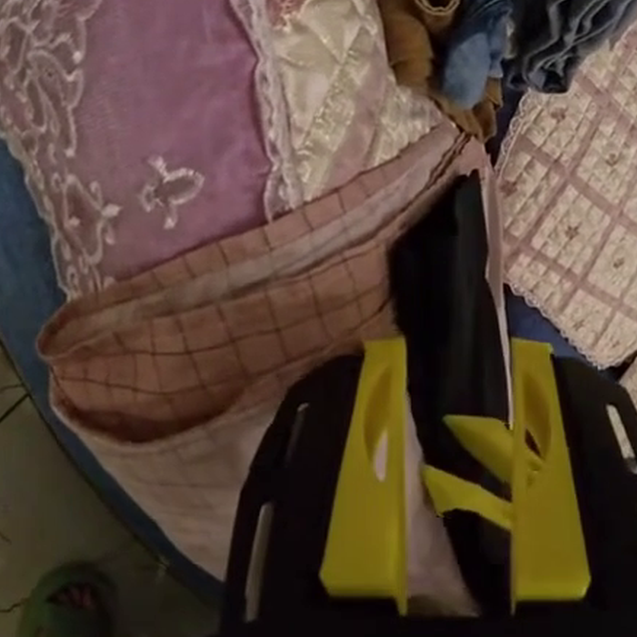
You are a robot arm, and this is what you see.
### I'd like the distance from the camera to the surface at (136, 373). (Unit: cm) Leave out the unit.
28.7

### I'd like the distance from the camera to the surface at (174, 448). (Unit: cm) Leave out the unit.
27.2

### I'd like the distance from the camera to the surface at (161, 344). (Unit: cm) Leave out the unit.
27.4

### I'd like the distance from the camera to the surface at (231, 248). (Unit: cm) Leave out the unit.
25.6

### I'd like the distance from the camera to the surface at (284, 296). (Unit: cm) Leave out the unit.
26.1

### I'd like the distance from the camera to the surface at (216, 204). (Unit: cm) Leave out the unit.
25.5

### Along the viewing direction, how far away is the surface at (388, 70)? (Unit: cm) Leave out the unit.
32.4

